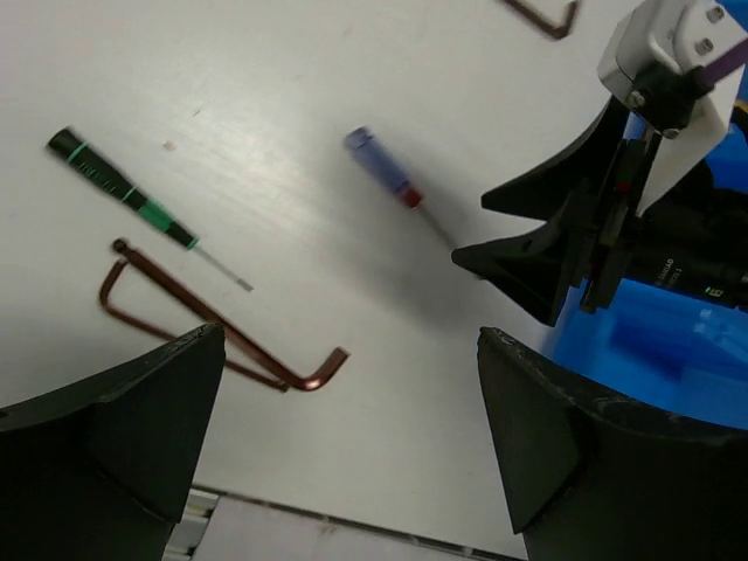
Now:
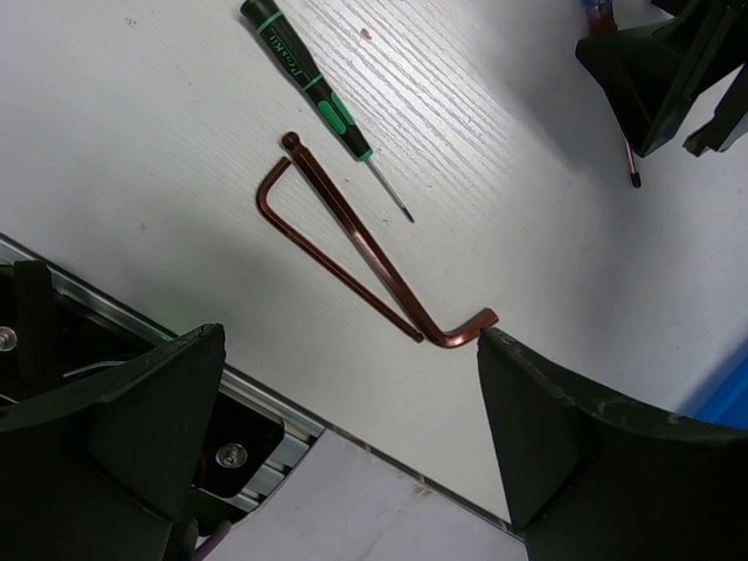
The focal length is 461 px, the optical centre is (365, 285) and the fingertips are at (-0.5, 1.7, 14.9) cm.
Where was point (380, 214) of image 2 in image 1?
[219, 290]
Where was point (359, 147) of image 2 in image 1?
[185, 239]
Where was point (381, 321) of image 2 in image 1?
[244, 383]
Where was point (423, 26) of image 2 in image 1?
[220, 130]
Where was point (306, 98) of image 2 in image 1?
[126, 208]
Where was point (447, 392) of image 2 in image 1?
[322, 430]
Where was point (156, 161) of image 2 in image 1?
out of view
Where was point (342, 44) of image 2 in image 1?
[148, 158]
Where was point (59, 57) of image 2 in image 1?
out of view
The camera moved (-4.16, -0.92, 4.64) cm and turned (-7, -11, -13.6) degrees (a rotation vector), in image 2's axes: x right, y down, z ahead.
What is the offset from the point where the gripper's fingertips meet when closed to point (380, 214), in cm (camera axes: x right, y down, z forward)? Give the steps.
In image 1: (219, 290)
Lens distortion: small
With the camera's turn undone = (219, 290) rotated by (7, 11, 13.6) degrees = (320, 211)
Disparity in x = 320 - 380 = -60 px
Pixels from centre = 320 - 365 = -45 px
Depth = (focal length * move right - pixels from centre * move ahead) / disparity = (461 * (-4.16) - (-45) * 4.64) / (-60) = (-1917.76 - (-208.8)) / (-60) = -1708.96 / (-60) = 28.5 cm
Right of the camera = (x - centre x) * depth / focal length = (380 - 365) * 28.5 / 461 = 0.9 cm
Down from the camera = (y - centre y) * depth / focal length = (214 - 285) * 28.5 / 461 = -4.4 cm
From the fingertips = (right, down, depth) - fingertips = (0.9, -4.4, 28.5) - (-0.5, 1.7, 14.9) = (1.4, -6.1, 13.6) cm
Would closing now pinch that exact spot? no
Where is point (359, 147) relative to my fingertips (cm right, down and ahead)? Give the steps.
In image 1: (185, 239)
Lens distortion: small
With the camera's turn undone = (185, 239) rotated by (7, 11, 13.6) degrees = (299, 155)
Disparity in x = 299 - 359 = -60 px
Pixels from centre = 299 - 365 = -66 px
Depth = (focal length * move right - pixels from centre * move ahead) / disparity = (461 * (-4.16) - (-66) * 4.64) / (-60) = (-1917.76 - (-306.24)) / (-60) = -1611.52 / (-60) = 26.9 cm
Right of the camera = (x - centre x) * depth / focal length = (359 - 365) * 26.9 / 461 = -0.4 cm
Down from the camera = (y - centre y) * depth / focal length = (147 - 285) * 26.9 / 461 = -8.1 cm
From the fingertips = (right, down, depth) - fingertips = (-0.4, -8.1, 26.9) - (-0.5, 1.7, 14.9) = (0.1, -9.8, 12.0) cm
Would closing now pinch that exact spot? no
